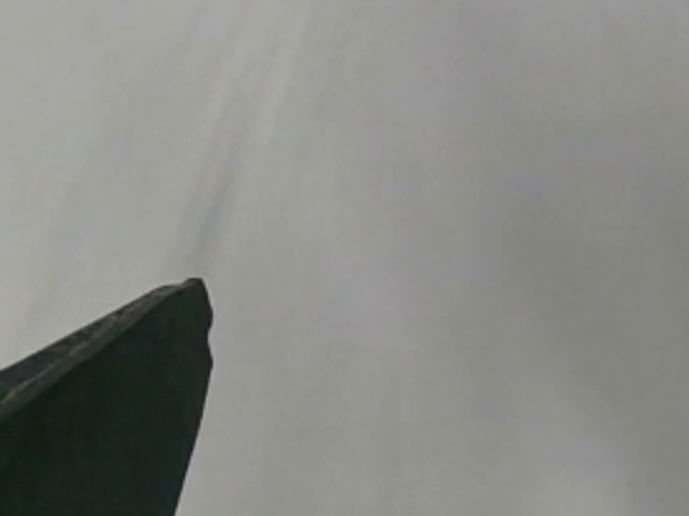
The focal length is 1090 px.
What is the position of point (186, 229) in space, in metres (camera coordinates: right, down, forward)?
(-0.040, -0.008, 0.293)

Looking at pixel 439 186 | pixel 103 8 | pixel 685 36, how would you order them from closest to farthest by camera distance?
pixel 685 36 < pixel 439 186 < pixel 103 8

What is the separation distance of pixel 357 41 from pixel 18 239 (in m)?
0.11

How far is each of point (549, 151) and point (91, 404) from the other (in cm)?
15.9

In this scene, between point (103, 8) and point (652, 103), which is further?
point (103, 8)

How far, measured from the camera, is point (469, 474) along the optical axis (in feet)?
0.86

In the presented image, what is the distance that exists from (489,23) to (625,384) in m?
0.09

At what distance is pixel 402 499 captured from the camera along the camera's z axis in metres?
0.27

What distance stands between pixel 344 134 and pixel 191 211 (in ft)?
0.15

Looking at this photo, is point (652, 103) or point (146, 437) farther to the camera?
point (652, 103)

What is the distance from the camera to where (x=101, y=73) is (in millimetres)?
303

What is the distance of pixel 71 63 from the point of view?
30.7 centimetres

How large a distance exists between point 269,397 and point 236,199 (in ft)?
0.17

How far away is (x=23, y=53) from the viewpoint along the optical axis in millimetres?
313

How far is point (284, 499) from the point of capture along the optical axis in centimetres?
28.3

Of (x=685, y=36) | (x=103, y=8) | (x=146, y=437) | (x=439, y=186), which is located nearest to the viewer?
(x=146, y=437)

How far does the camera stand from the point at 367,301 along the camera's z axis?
27.3 centimetres

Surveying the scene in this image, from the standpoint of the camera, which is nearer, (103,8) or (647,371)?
(647,371)

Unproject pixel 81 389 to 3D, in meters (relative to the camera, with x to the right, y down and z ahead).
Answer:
(-0.026, 0.013, 0.115)

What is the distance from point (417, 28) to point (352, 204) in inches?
1.83

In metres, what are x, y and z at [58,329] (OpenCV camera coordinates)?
(-0.075, 0.019, 0.309)

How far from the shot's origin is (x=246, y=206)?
0.29m

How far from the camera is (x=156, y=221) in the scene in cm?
29.7
